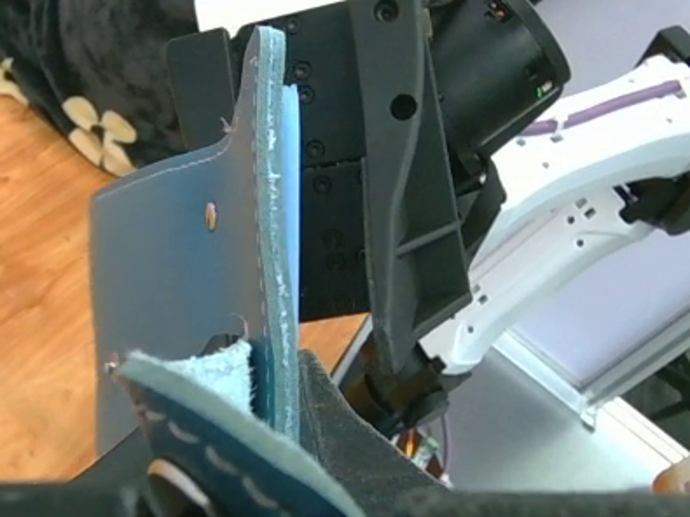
Q: How far is the point at (456, 409) to the point at (600, 322)?
A: 403 mm B: 126 mm C: 225 mm
A: C: 225 mm
Q: How far is the point at (39, 313) to the point at (355, 201)?
A: 275 mm B: 477 mm
A: B: 477 mm
Q: How far is the point at (304, 25) to the point at (378, 16)?
A: 26 mm B: 50 mm C: 99 mm
A: A: 26 mm
Q: In terms of distance from the camera, by what margin does the point at (112, 63) exceed the point at (355, 201)?
A: 794 mm B: 484 mm
A: B: 484 mm
Q: Need to know the nearer one: the point at (600, 322) or the point at (39, 313).
A: the point at (600, 322) B: the point at (39, 313)
A: B: the point at (39, 313)
